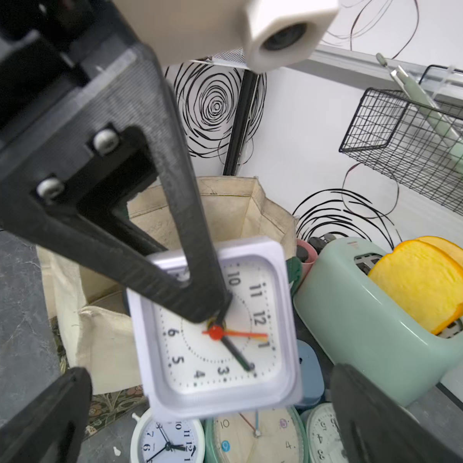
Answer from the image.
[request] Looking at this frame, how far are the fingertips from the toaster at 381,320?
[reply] 37.1 centimetres
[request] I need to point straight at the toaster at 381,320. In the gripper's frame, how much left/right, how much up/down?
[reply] right by 24.0 centimetres, down by 18.3 centimetres
